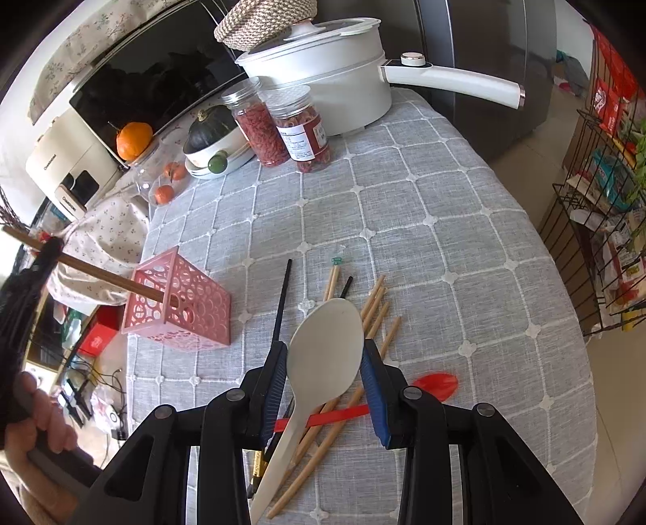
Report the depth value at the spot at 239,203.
34.3 centimetres
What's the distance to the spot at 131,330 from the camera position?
18.1 centimetres
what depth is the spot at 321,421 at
18.1 centimetres
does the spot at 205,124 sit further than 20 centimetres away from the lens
yes
